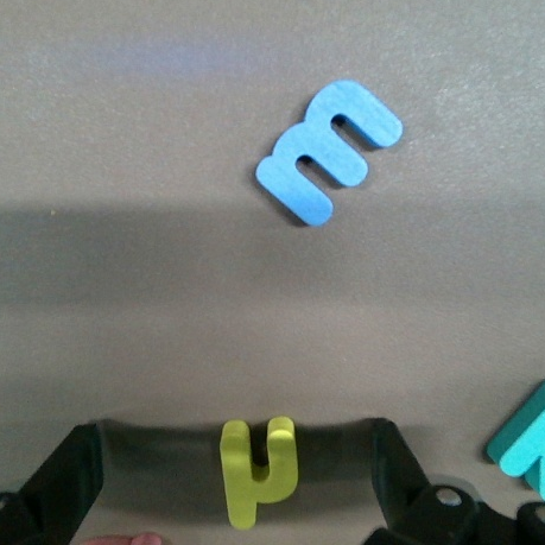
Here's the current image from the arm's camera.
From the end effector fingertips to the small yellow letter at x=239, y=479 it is 25 mm.
